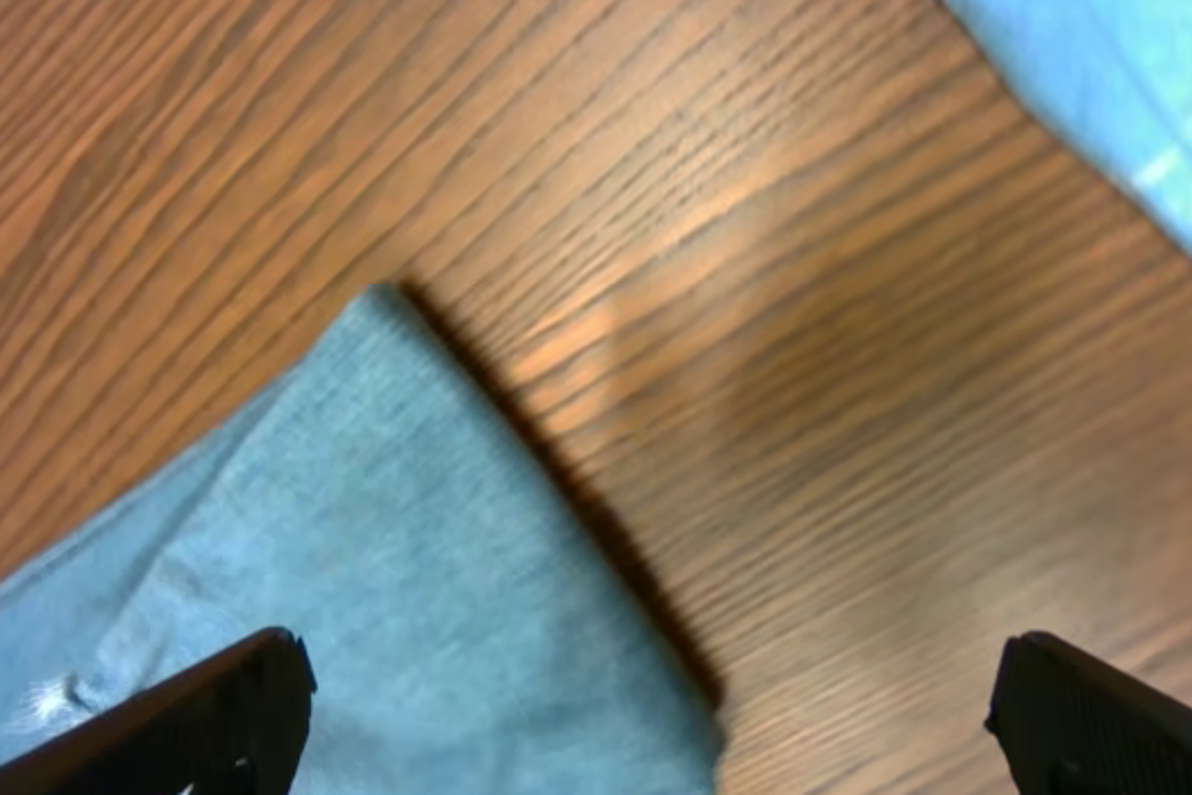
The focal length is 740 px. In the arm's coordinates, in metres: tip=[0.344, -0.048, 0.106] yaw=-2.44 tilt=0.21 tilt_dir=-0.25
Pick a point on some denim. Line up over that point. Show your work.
Denim: at (357, 519)
Where the gripper would land: (706, 420)
Gap right in the image: about -0.101 m
Gap up in the image: about -0.031 m
Image right, in the arm's axes = (cos(yaw), sin(yaw)) = (cos(-2.44), sin(-2.44)) = (-0.764, -0.645)
Image up, in the arm's axes = (-sin(yaw), cos(yaw)) = (0.645, -0.764)
Move = gap right * image right + gap up * image up = -0.101 * (-0.764, -0.645) + (-0.031) * (0.645, -0.764) = (0.057, 0.089) m
Target = tip + move = (0.344, -0.048) + (0.057, 0.089) = (0.401, 0.041) m
Length of the move = sqrt(0.057^2 + 0.089^2) = 0.106 m
Lined up before the move (within 0.02 m)? 0.106 >= 0.02, so no
